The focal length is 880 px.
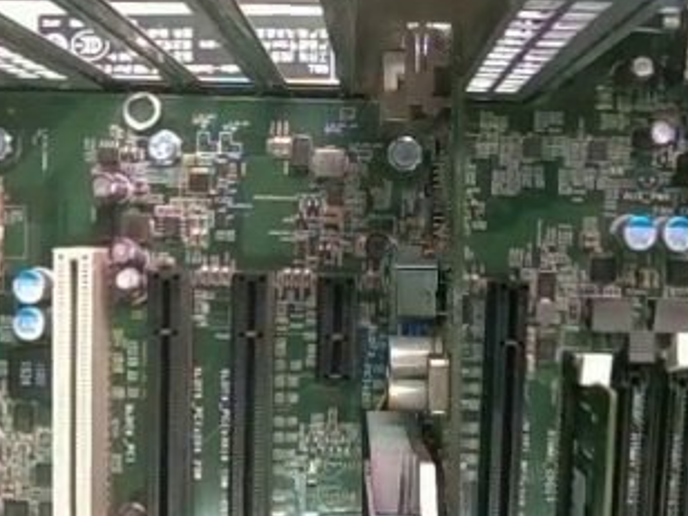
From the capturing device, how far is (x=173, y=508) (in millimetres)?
217

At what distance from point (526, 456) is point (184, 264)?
9.7 centimetres

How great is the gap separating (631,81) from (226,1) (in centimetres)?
11.6

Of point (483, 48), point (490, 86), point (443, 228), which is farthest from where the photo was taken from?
point (443, 228)

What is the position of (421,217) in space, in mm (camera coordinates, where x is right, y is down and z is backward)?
(19, -10, -215)

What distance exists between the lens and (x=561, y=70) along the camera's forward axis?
0.568ft

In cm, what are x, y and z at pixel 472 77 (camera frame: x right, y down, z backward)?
(2.6, -3.6, -17.8)

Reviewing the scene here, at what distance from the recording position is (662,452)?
0.211m

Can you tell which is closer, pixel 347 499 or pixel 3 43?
pixel 3 43

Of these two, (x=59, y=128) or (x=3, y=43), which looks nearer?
(x=3, y=43)

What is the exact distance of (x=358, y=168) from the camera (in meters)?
0.215

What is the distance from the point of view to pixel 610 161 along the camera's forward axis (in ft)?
0.699

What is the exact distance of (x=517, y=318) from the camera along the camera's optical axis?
21.2 cm

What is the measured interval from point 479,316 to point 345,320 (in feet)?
0.107

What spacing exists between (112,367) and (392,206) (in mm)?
79

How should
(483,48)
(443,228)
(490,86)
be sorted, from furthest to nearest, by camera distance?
(443,228) → (490,86) → (483,48)

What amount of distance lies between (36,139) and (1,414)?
68 mm

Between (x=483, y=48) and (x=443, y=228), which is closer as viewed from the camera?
(x=483, y=48)

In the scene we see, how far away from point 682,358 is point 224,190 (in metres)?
0.114

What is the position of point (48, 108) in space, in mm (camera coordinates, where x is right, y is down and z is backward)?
(-72, -36, -217)

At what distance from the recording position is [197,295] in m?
0.217

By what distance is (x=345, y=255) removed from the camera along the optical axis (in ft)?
0.709

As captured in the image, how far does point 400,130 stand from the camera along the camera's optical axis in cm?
21.4
